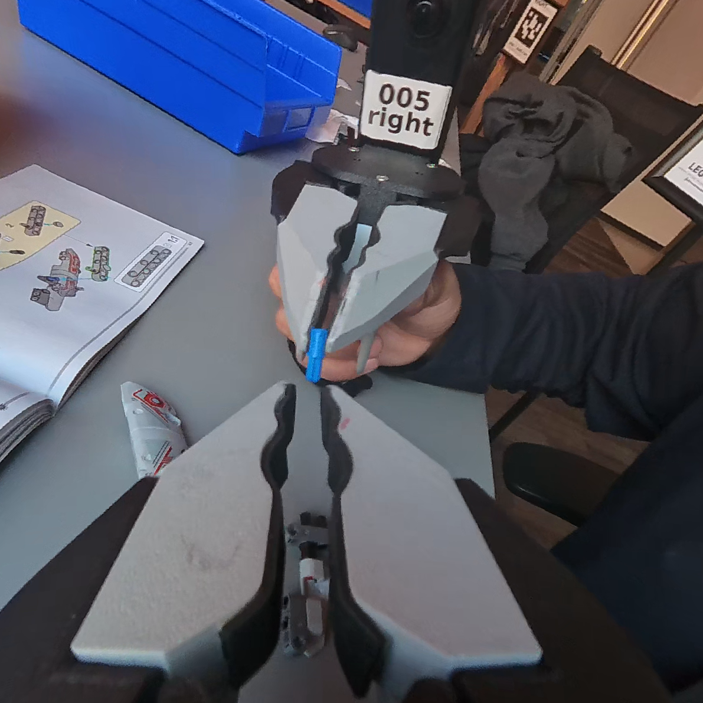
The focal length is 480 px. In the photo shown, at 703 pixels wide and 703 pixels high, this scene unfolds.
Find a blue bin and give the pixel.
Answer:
(161, 26)

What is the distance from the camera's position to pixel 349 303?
15.3 cm

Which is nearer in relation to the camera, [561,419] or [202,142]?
[202,142]

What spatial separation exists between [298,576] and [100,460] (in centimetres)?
9.9

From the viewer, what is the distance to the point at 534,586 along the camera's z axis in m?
0.071

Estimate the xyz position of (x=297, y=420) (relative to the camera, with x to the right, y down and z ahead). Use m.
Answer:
(-0.031, 0.041, 0.265)

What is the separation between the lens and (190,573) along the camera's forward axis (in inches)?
2.69

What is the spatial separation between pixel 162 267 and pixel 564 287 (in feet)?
0.947

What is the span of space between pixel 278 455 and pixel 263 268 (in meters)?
0.289

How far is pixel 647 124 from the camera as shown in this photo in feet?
3.972

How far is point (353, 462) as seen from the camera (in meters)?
0.097

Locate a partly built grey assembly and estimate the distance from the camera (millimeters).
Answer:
(305, 590), 187 millimeters

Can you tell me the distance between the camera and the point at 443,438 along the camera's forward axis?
1.020ft

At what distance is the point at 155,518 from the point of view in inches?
3.10

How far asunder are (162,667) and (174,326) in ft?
0.804

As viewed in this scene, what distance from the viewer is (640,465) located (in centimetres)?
32.0

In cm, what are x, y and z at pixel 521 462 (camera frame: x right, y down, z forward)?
(16.9, 11.5, 47.9)

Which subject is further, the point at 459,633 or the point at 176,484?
the point at 176,484

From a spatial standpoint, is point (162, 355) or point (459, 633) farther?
point (162, 355)
